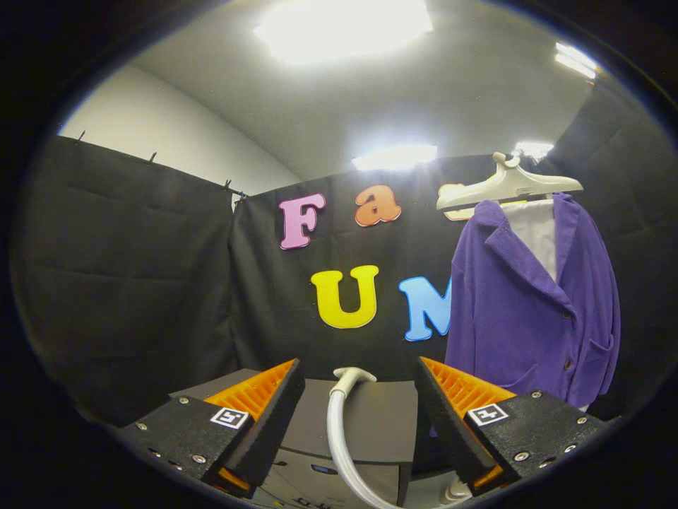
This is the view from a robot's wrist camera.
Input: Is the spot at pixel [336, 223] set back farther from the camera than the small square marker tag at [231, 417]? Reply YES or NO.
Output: YES
